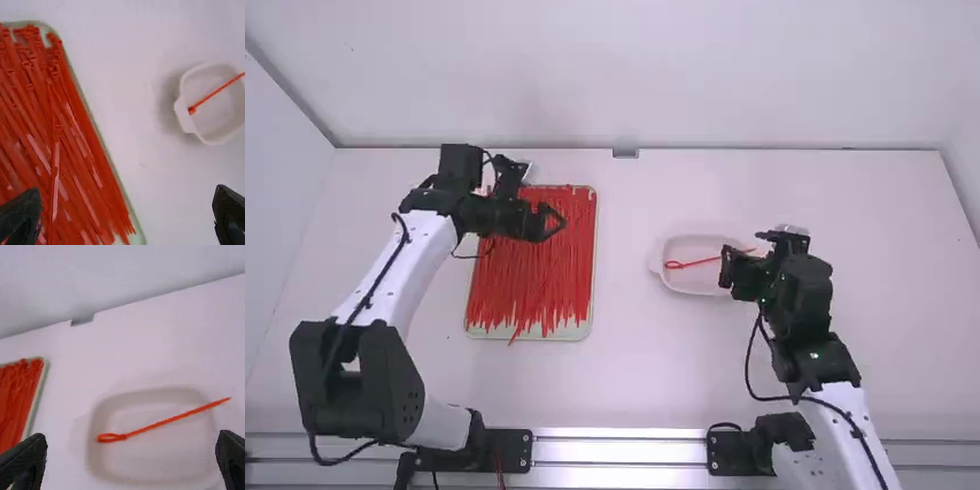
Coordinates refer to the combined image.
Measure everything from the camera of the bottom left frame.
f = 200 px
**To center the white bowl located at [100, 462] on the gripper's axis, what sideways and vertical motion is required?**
4.7 cm to the left / 18.0 cm down.

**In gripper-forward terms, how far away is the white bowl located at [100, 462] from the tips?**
13.6 cm.

